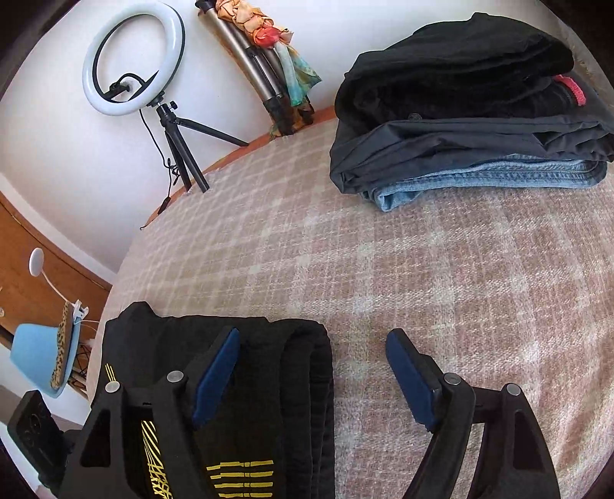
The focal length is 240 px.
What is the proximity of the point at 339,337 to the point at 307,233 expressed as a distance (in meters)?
0.090

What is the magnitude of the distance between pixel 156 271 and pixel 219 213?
5.91 inches

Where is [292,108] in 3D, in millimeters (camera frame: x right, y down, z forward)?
(-25, -236, 296)

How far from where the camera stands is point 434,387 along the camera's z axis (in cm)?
6.5

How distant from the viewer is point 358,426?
97 millimetres

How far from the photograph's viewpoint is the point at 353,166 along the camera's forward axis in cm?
13.1

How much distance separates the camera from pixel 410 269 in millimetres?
129

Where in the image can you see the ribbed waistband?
(303,384)

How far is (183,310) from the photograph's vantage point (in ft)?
0.740

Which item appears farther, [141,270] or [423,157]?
[141,270]

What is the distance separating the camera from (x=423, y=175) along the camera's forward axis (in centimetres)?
12.3

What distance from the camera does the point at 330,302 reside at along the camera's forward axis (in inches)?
5.72

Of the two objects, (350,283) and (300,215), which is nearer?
(350,283)

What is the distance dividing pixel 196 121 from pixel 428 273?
507 millimetres

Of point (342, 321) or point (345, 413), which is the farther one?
point (342, 321)

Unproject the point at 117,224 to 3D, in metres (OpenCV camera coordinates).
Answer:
(-0.862, -0.186, 0.786)

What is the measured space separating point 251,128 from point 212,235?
0.883 feet

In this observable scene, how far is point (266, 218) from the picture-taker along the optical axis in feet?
0.754
